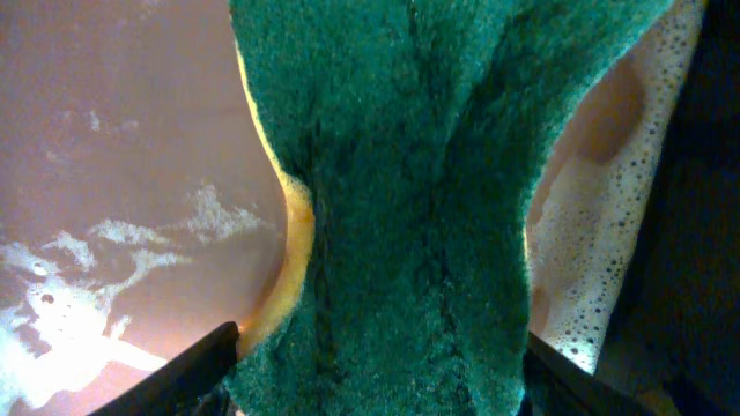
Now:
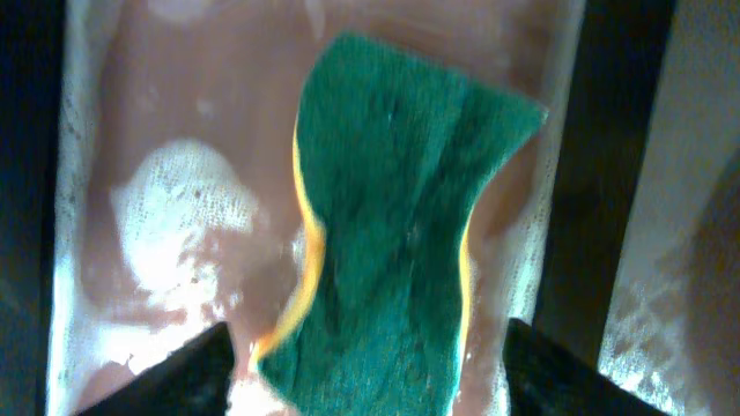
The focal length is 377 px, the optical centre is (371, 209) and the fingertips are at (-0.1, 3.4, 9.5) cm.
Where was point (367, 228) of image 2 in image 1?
[371, 183]
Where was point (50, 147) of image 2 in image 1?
out of view
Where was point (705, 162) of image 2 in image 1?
out of view
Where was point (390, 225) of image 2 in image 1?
[408, 176]
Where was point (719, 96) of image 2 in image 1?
out of view
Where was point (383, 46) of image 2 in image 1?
out of view
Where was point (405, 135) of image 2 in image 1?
[430, 11]
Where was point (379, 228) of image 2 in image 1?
[391, 181]
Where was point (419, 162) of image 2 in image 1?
[456, 61]
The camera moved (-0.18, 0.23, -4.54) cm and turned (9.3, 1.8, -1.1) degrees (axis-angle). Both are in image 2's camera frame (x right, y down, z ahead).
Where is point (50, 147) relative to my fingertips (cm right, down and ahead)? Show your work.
Same point in image 1: out of view, so can't triangulate
Depth by eye ≈ 13.0 cm
Right of the camera = (x − centre x) × depth ÷ focal length = (50 − 371) × 13.0 ÷ 377 = -11.1 cm
Down from the camera = (y − centre y) × depth ÷ focal length = (147 − 209) × 13.0 ÷ 377 = -2.1 cm
From the fingertips = (right, down, depth) − fingertips = (-11.1, -2.1, 13.0) − (-0.1, 3.4, 9.5) = (-11.0, -5.5, 3.5) cm
Between the fingers? no
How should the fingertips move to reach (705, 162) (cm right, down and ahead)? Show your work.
Same point in image 1: out of view, so can't triangulate
Depth by eye ≈ 14.0 cm
Right of the camera ≈ 12.6 cm
Down from the camera ≈ -1.8 cm
From the fingertips = (right, down, depth) − fingertips = (12.6, -1.8, 14.0) − (-0.1, 3.4, 9.5) = (12.7, -5.2, 4.5) cm
Between the fingers? no
